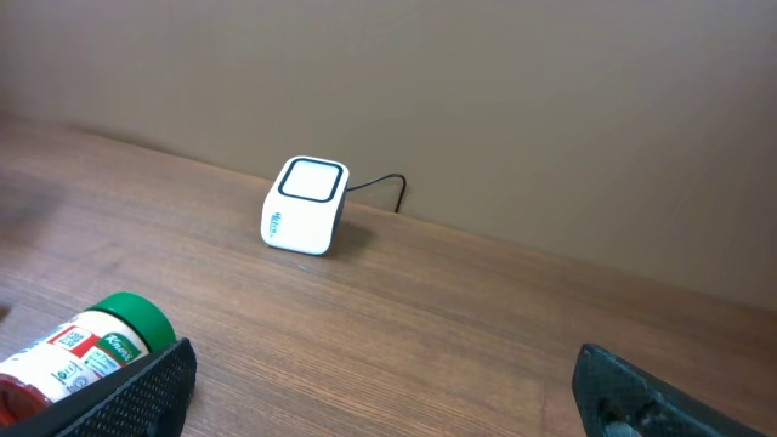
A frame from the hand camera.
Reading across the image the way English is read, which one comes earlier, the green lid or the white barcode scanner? The green lid.
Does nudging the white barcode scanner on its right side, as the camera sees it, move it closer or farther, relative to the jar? Closer.
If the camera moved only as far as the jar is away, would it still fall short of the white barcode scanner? Yes.
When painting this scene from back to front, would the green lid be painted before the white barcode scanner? No.
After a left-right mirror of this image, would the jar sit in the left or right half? Right.
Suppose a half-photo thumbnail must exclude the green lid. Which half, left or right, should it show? Right.
